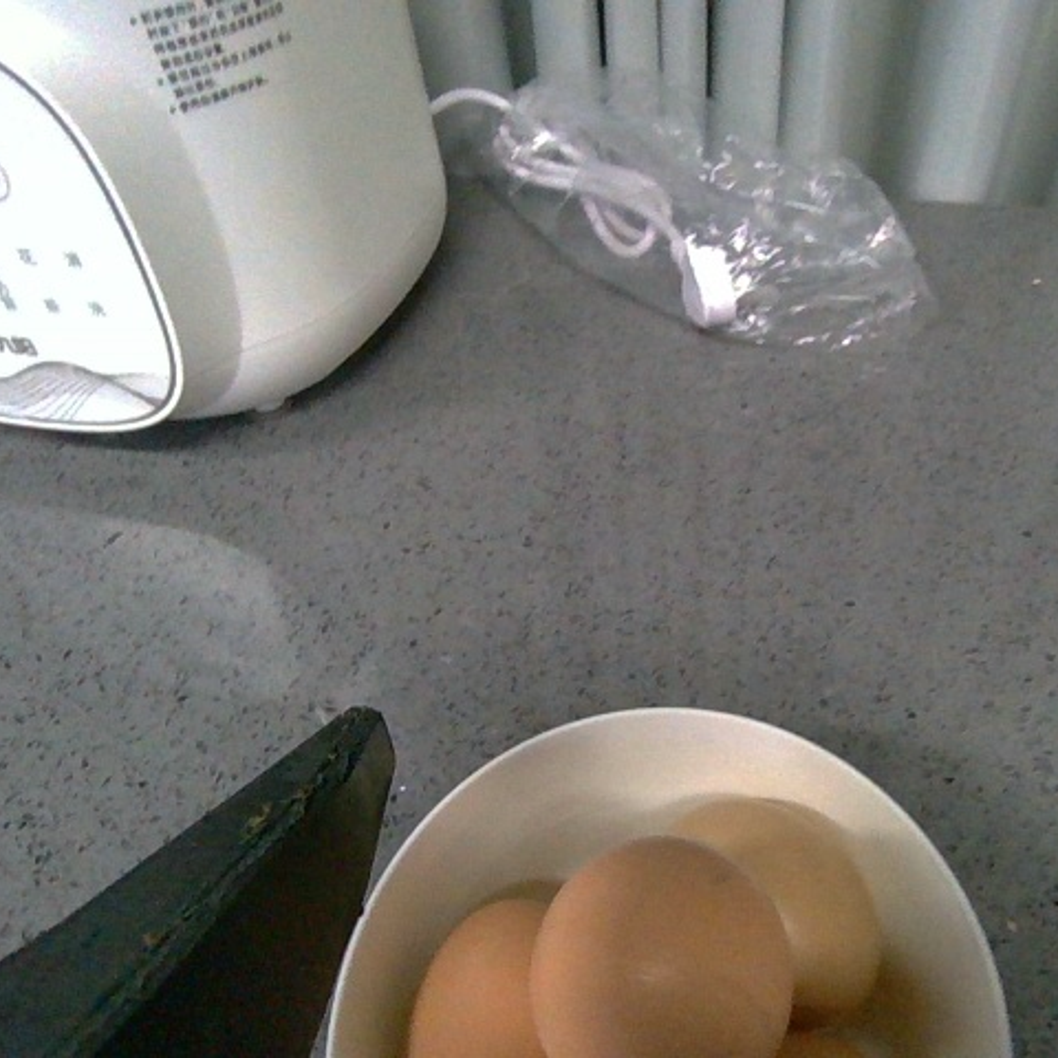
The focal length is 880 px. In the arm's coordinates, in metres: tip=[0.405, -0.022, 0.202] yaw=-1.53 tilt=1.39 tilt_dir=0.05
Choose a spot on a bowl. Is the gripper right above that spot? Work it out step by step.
Bowl: pixel (589, 783)
Where the gripper would land: (726, 926)
Gap right in the image ≈ -0.028 m
Gap up in the image ≈ 0.052 m
Image right, in the arm's axes = (cos(yaw), sin(yaw)) = (cos(-1.53), sin(-1.53)) = (0.041, -0.999)
Image up, in the arm's axes = (-sin(yaw), cos(yaw)) = (0.999, 0.041)
Move = gap right × image right + gap up × image up = -0.028 × (0.041, -0.999) + 0.052 × (0.999, 0.041) = (0.051, 0.030) m
Target = tip + move = (0.405, -0.022) + (0.051, 0.030) = (0.456, 0.008) m
Length of the move = √(0.051² + 0.030²) = 0.059 m
Lined up (within 0.02 m)? 0.059 ≥ 0.02, so no
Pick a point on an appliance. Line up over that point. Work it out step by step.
Appliance: pixel (203, 181)
Where the gripper would land: (726, 926)
Gap right in the image ≈ -0.152 m
Gap up in the image ≈ 0.213 m
Image right, in the arm's axes = (cos(yaw), sin(yaw)) = (cos(-1.53), sin(-1.53)) = (0.041, -0.999)
Image up, in the arm's axes = (-sin(yaw), cos(yaw)) = (0.999, 0.041)
Move = gap right × image right + gap up × image up = -0.152 × (0.041, -0.999) + 0.213 × (0.999, 0.041) = (0.207, 0.161) m
Target = tip + move = (0.405, -0.022) + (0.207, 0.161) = (0.612, 0.139) m
Length of the move = √(0.207² + 0.161²) = 0.262 m
Lined up to begin with (within 0.02 m)? 0.262 ≥ 0.02, so no
